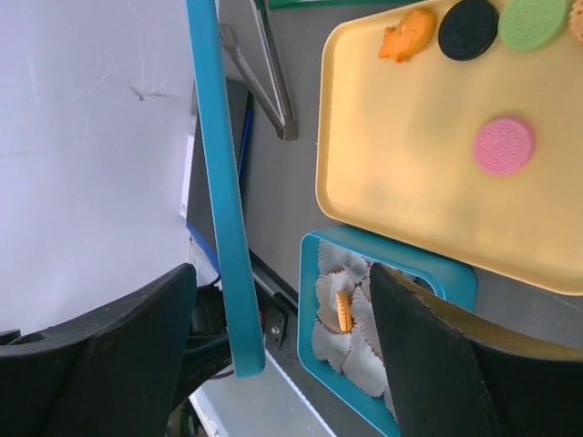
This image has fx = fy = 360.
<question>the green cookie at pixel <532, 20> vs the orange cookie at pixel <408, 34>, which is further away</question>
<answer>The orange cookie.</answer>
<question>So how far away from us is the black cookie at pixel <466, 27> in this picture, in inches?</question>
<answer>~11.2 in.</answer>
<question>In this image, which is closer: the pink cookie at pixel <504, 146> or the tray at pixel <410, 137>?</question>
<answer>The pink cookie.</answer>
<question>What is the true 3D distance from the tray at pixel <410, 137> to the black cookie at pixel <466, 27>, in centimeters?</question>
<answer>~10.2 cm.</answer>
